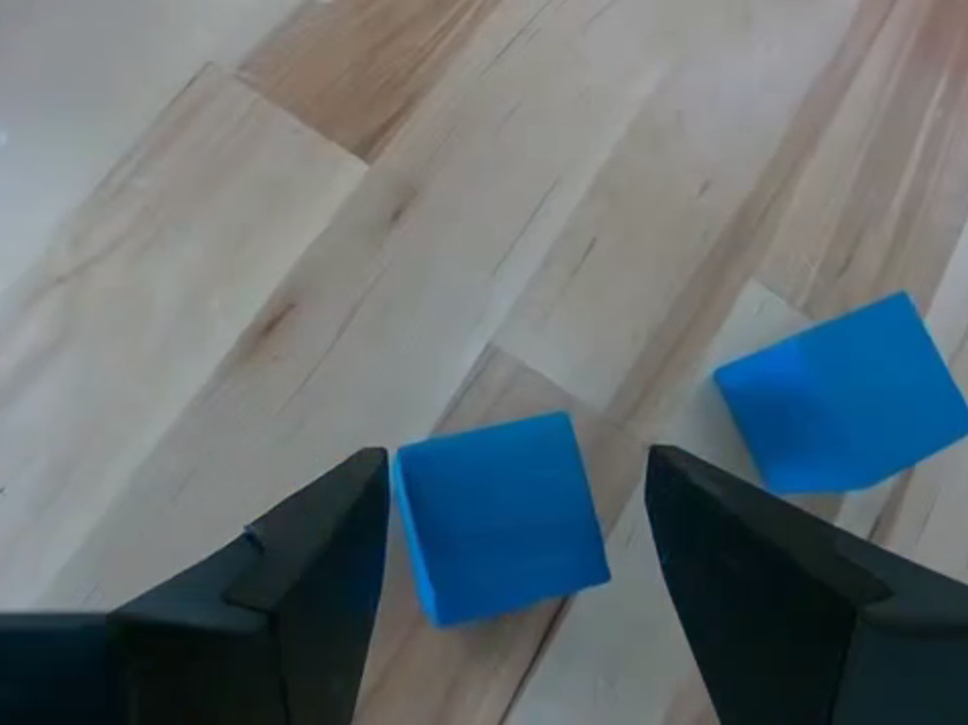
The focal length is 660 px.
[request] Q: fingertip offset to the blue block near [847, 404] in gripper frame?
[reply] 0.061 meters to the right, then 0.008 meters up, then 0.015 meters forward
